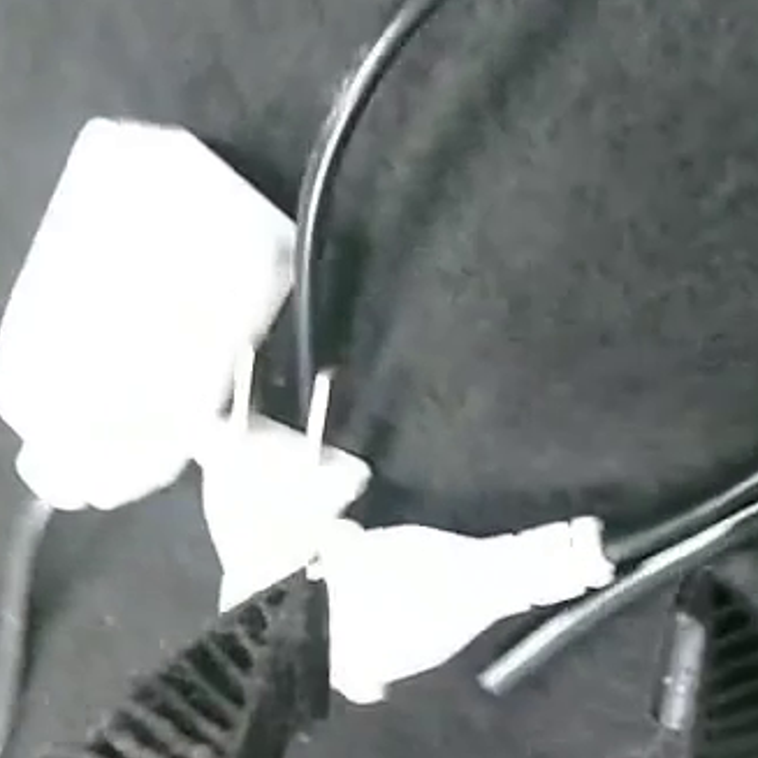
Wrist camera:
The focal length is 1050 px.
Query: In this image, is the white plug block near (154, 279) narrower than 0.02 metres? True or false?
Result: False.
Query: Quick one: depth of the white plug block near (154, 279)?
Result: 14.5 centimetres.
